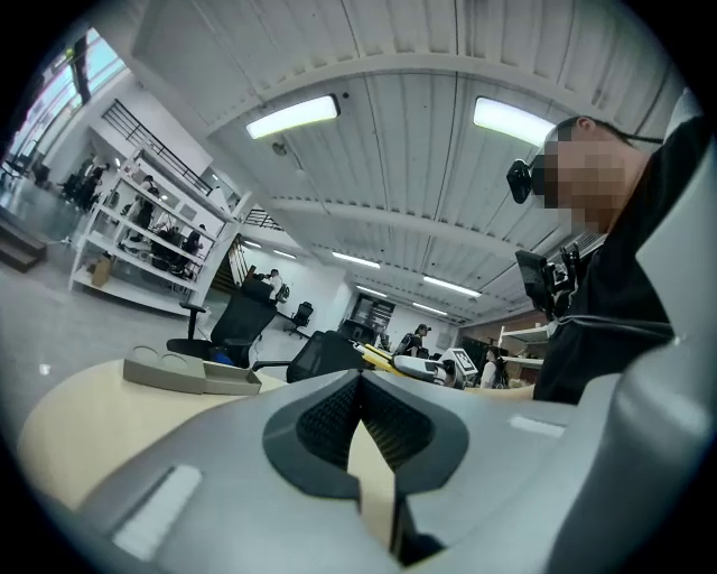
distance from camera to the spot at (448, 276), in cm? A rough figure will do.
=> 368 cm
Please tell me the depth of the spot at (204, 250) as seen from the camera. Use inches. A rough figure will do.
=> 150 in
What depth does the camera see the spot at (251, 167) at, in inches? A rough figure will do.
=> 96 in
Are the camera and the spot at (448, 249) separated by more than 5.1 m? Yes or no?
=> No
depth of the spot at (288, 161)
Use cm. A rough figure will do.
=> 211 cm
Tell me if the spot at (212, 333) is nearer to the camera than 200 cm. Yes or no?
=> Yes
